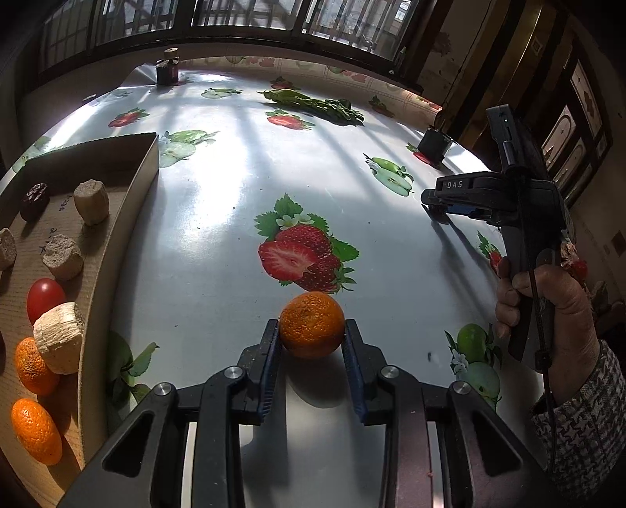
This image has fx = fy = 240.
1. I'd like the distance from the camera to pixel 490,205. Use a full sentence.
In this image, the depth of pixel 490,205 is roughly 14.1 centimeters.
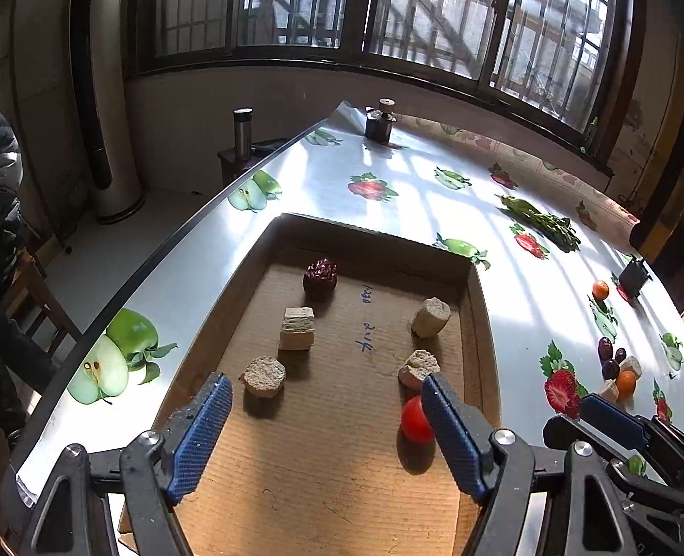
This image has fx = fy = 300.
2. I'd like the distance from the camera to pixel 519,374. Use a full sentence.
In this image, the depth of pixel 519,374 is roughly 23.0 centimeters.
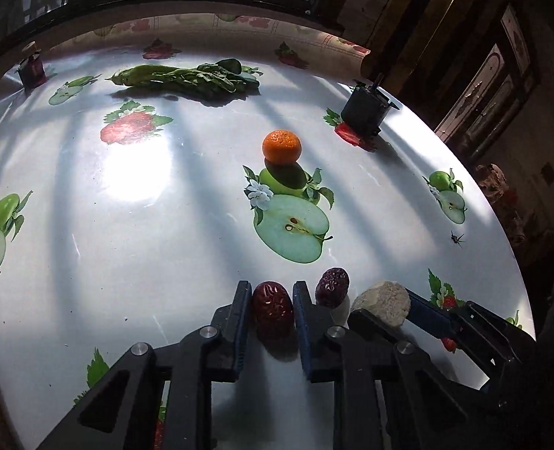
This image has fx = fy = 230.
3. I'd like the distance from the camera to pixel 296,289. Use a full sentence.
In this image, the depth of pixel 296,289 is roughly 11.2 centimeters.
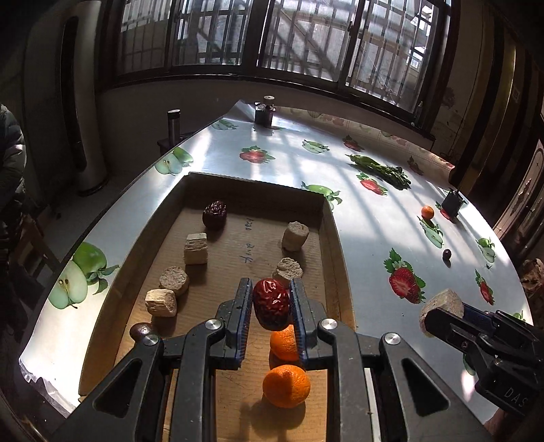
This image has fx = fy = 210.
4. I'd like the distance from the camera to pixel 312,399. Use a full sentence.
In this image, the depth of pixel 312,399 is roughly 12.8 centimeters.
